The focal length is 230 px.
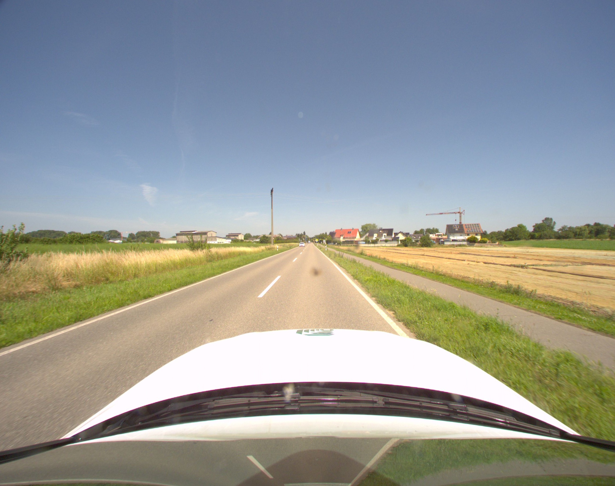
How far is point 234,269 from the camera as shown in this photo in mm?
13603

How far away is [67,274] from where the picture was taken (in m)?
9.34

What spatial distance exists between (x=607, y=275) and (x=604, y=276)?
22cm

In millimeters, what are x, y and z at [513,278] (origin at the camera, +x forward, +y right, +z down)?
(13304, 11666, 2081)

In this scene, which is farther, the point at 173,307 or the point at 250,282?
the point at 250,282

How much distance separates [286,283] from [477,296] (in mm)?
7085

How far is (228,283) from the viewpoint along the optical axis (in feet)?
29.0

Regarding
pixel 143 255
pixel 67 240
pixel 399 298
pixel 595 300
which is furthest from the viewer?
pixel 67 240

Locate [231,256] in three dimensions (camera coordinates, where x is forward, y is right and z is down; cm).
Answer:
(2367, -829, 148)

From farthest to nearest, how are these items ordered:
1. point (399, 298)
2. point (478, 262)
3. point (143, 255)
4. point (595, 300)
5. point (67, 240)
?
point (67, 240), point (478, 262), point (143, 255), point (595, 300), point (399, 298)

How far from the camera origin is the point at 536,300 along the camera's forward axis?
7788mm

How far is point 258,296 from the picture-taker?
6515 millimetres

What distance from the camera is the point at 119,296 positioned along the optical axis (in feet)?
20.0

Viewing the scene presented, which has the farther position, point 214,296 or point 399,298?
point 214,296

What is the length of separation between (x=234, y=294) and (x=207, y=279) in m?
3.84

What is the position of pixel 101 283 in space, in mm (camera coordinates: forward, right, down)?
(8927, -8150, 1622)

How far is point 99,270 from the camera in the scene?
9031 millimetres

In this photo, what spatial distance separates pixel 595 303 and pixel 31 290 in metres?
17.8

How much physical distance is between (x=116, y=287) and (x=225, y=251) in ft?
51.4

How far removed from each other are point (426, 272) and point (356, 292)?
9.66 m

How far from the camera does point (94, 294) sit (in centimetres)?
676

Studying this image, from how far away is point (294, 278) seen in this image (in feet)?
31.7

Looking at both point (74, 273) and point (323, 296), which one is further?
point (74, 273)
